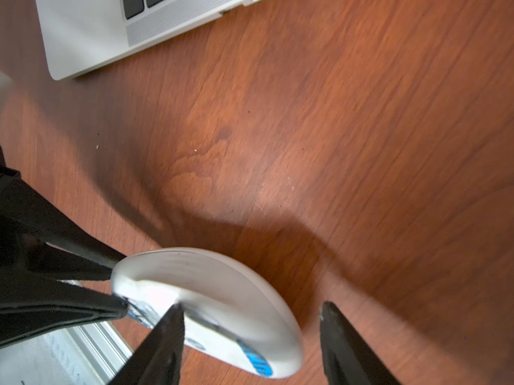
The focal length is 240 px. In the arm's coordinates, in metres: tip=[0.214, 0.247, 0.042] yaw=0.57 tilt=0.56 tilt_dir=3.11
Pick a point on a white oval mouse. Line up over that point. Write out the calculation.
White oval mouse: pixel (241, 325)
Spot straight below the gripper: (268, 305)
Gap right in the picture ≈ -0.008 m
Gap up in the picture ≈ -0.007 m
Picture right, in the arm's axes = (cos(yaw), sin(yaw)) = (cos(0.57), sin(0.57)) = (0.842, 0.540)
Picture up, in the arm's axes = (-sin(yaw), cos(yaw)) = (-0.540, 0.842)
Move = gap right × picture right + gap up × picture up = -0.008 × (0.842, 0.540) + (-0.007) × (-0.540, 0.842) = (-0.003, -0.010) m
Goal = tip + move = (0.214, 0.247) + (-0.003, -0.010) = (0.211, 0.237) m
Distance to move = √((-0.003)² + (-0.010)²) = 0.010 m
Lined up already (within 0.02 m)? 0.010 < 0.02, so yes
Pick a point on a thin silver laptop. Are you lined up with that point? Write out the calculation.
Thin silver laptop: pixel (106, 13)
Spot straight below the gripper: (268, 305)
Gap right in the picture ≈ -0.118 m
Gap up in the picture ≈ 0.138 m
Picture right, in the arm's axes = (cos(yaw), sin(yaw)) = (cos(0.57), sin(0.57)) = (0.842, 0.540)
Picture up, in the arm's axes = (-sin(yaw), cos(yaw)) = (-0.540, 0.842)
Move = gap right × picture right + gap up × picture up = -0.118 × (0.842, 0.540) + 0.138 × (-0.540, 0.842) = (-0.174, 0.052) m
Goal = tip + move = (0.214, 0.247) + (-0.174, 0.052) = (0.040, 0.299) m
Distance to move = √((-0.174)² + 0.052²) = 0.182 m
Lined up (within 0.02 m)? 0.182 ≥ 0.02, so no
